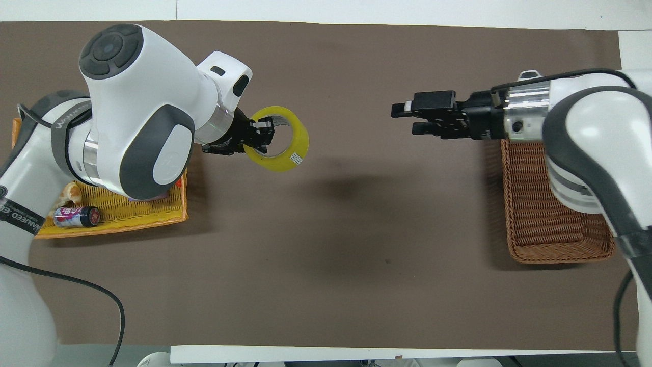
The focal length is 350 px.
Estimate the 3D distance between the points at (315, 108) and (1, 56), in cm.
80.6
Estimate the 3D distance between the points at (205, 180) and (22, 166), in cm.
47.9
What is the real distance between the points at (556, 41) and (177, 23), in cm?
96.2
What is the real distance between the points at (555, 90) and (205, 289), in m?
0.788
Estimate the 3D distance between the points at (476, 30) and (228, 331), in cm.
95.5
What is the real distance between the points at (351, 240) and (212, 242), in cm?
33.6
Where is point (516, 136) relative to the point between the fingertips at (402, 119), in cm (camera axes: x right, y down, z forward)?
13.0, 4.7, -12.4
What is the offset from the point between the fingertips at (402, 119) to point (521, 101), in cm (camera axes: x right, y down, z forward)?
12.5, 0.3, -14.5
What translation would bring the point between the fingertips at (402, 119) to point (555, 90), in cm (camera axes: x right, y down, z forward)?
15.7, -0.6, -16.4
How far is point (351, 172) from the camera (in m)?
0.853
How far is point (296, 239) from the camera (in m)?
0.842
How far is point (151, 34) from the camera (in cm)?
34.7
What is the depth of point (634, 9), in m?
0.887
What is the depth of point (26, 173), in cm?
37.3
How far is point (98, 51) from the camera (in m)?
0.336
